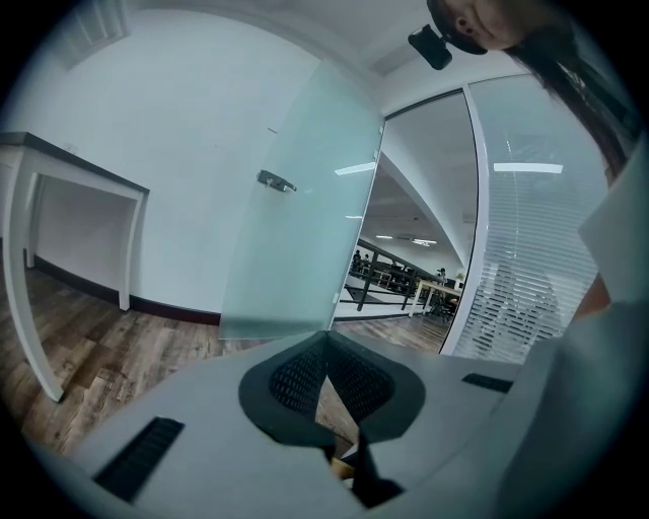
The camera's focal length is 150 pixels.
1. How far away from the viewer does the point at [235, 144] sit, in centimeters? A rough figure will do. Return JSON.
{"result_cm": 81}
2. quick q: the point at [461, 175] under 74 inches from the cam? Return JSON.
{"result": false}
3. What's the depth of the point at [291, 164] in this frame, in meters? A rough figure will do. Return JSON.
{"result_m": 0.95}
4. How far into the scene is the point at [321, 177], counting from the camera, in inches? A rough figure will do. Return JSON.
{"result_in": 44}
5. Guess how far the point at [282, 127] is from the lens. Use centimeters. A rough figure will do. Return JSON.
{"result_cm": 85}
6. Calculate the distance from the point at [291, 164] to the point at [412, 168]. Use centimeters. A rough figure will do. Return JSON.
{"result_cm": 241}
